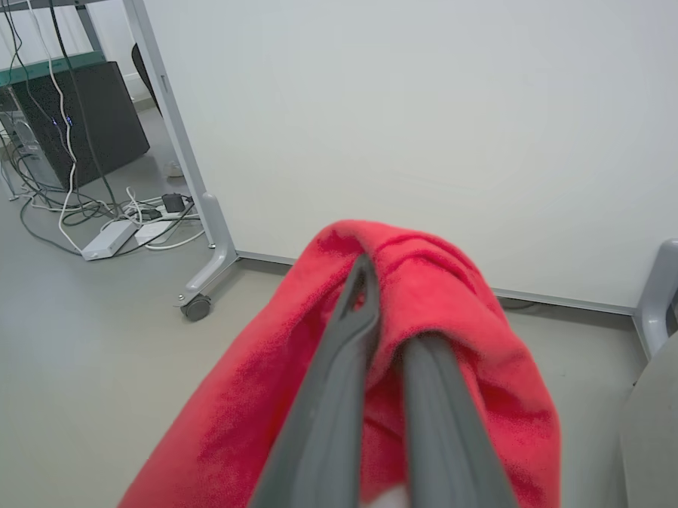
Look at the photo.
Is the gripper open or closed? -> Mostly closed, pinching fabric.
Find the distance between the dark computer case at [81, 120] and the camera. Report lengths in cm. -> 168.6 centimeters
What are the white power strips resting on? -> The white power strips are on the grey floor.
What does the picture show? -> A grey gripper holds a red cloth in front of a white board on wheels, with a dark computer case and tangled cables on the left.
